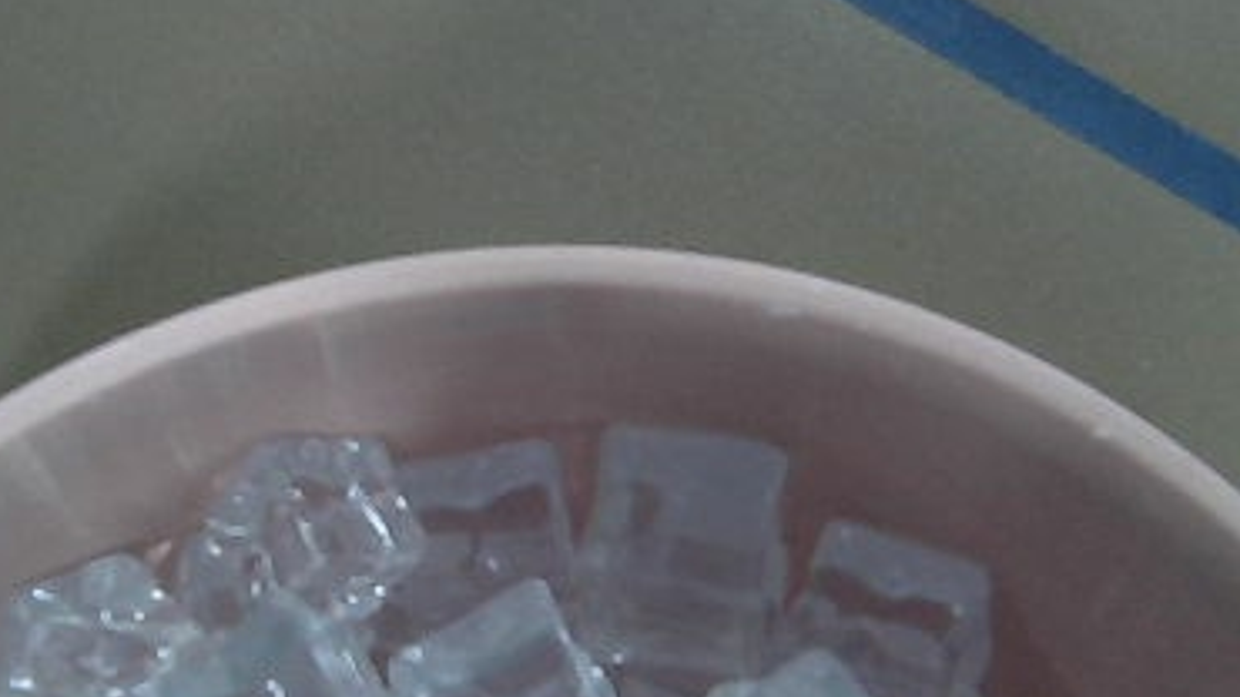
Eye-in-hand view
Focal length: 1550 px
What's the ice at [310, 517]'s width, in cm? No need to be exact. 2
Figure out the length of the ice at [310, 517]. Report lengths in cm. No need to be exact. 3
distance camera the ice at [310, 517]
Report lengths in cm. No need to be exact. 19
